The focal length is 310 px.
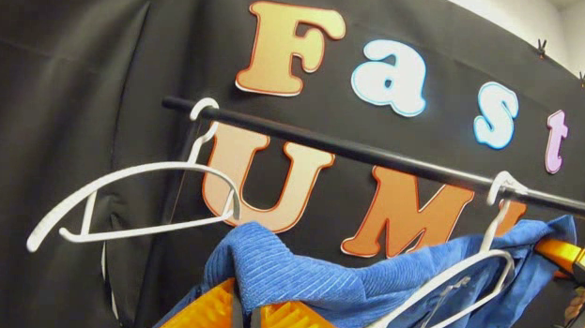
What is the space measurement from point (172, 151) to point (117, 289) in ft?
1.764

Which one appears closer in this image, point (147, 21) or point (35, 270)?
point (35, 270)

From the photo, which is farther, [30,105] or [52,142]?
[52,142]

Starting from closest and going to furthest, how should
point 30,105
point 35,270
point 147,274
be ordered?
1. point 147,274
2. point 30,105
3. point 35,270

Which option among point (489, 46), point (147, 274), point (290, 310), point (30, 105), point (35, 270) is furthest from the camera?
point (489, 46)

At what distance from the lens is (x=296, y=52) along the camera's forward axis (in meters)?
0.751

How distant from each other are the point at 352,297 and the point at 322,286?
0.022 m

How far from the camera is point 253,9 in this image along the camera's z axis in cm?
74.9

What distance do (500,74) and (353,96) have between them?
22.30 inches

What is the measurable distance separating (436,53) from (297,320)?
36.24 inches

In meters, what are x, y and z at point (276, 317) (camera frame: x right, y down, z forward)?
(-0.004, 0.072, 0.109)

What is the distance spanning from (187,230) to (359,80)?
0.668 meters

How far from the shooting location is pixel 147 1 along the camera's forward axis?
698 mm

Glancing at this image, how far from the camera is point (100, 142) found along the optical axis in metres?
0.645

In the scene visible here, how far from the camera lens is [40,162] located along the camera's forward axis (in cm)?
46.4

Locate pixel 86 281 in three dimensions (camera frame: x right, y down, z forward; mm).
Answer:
(-576, 417, 663)

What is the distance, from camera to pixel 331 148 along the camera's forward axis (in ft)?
0.988

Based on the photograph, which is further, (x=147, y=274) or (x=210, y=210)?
(x=210, y=210)

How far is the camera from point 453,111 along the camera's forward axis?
30.63 inches

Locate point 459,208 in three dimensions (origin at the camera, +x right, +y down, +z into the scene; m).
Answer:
(0.497, 0.159, 0.783)

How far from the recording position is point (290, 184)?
0.753m

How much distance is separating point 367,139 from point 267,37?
41.0 cm

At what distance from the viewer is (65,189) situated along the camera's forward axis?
554mm
